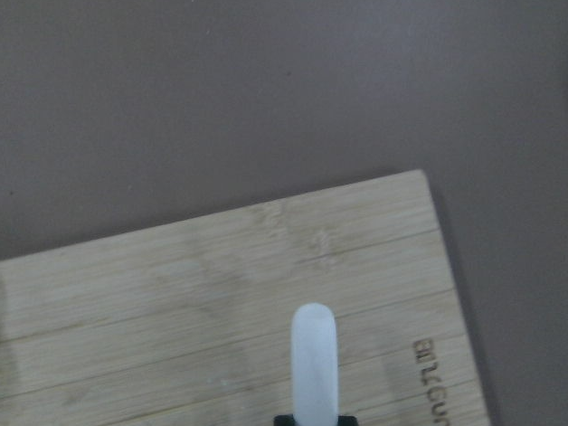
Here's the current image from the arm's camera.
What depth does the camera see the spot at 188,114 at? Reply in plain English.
Close to 24.0 centimeters.
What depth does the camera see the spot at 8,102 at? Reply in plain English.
Close to 23.5 centimeters.
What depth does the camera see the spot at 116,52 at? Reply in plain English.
Close to 24.3 centimeters.
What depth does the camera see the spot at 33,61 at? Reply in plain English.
Close to 24.0 centimeters.
